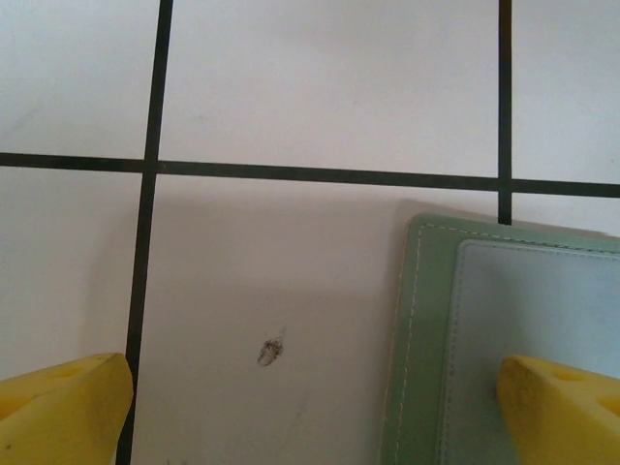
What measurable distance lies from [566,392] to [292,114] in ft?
0.30

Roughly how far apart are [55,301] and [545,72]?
153 millimetres

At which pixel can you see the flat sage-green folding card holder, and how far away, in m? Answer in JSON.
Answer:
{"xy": [504, 320], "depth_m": 0.102}

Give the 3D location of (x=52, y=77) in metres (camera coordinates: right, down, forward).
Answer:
(-0.074, -0.046, 0.110)

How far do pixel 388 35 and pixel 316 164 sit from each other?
0.144 feet

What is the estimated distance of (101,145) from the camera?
10.8 cm

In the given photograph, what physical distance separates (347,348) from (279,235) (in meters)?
0.04

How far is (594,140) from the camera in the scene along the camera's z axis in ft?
0.35

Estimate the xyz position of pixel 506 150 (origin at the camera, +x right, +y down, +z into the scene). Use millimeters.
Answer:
(56, -24, 107)

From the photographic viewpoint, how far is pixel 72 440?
2.85 inches

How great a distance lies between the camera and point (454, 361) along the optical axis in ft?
0.33

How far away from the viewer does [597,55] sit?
0.11m

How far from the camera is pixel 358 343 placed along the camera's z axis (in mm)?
103

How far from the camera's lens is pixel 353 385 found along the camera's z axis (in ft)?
0.33

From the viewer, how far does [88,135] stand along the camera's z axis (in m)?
0.11
